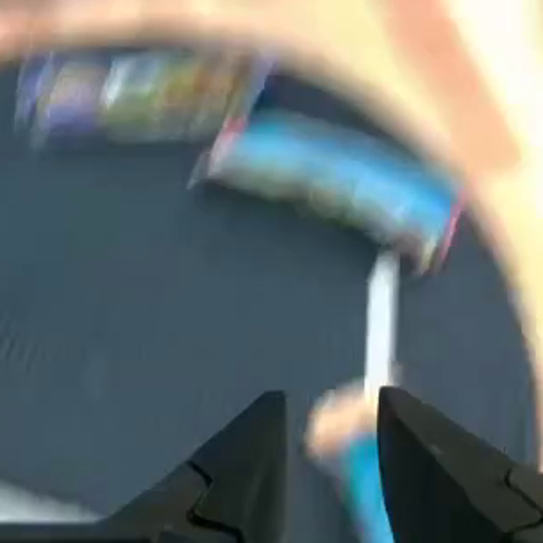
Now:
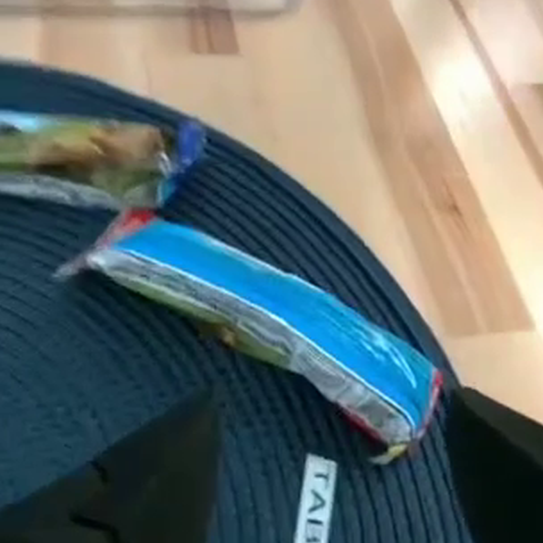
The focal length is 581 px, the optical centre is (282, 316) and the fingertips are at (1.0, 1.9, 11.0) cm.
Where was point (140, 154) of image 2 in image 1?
[227, 86]
